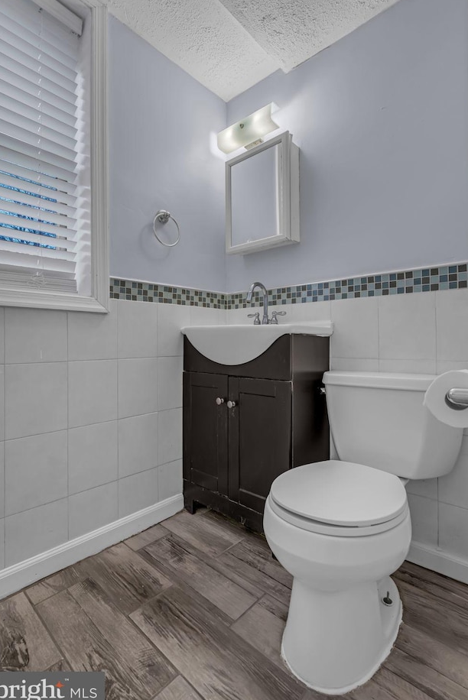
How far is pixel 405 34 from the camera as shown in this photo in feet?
4.63

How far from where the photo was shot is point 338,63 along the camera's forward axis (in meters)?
1.61

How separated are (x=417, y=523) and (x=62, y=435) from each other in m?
1.46

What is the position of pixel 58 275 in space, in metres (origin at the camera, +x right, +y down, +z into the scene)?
(-0.72, -0.31, 1.41)

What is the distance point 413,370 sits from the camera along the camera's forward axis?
139cm

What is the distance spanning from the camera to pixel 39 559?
4.28 ft

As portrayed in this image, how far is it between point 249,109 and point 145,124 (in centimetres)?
69

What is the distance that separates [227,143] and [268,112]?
0.98 feet

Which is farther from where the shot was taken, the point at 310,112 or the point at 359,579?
the point at 310,112

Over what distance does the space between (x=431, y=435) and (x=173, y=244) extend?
1.44 metres

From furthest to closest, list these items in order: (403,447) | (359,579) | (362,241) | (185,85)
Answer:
(185,85), (362,241), (403,447), (359,579)

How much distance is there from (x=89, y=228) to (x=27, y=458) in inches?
37.6

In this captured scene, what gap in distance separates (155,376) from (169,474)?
0.51m

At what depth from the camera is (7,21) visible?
4.18ft

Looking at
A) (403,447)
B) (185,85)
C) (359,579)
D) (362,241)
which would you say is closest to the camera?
(359,579)

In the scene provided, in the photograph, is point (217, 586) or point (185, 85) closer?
point (217, 586)

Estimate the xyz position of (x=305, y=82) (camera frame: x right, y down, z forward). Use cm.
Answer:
(36, -136, 174)

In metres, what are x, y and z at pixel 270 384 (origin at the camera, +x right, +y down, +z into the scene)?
(0.15, 0.14, 1.42)

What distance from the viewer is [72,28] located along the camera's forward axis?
1.44m

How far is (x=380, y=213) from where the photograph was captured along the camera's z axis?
1499mm

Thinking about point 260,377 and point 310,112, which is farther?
point 310,112

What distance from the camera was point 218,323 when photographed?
2.04m

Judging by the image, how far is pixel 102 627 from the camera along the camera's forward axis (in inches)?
42.3
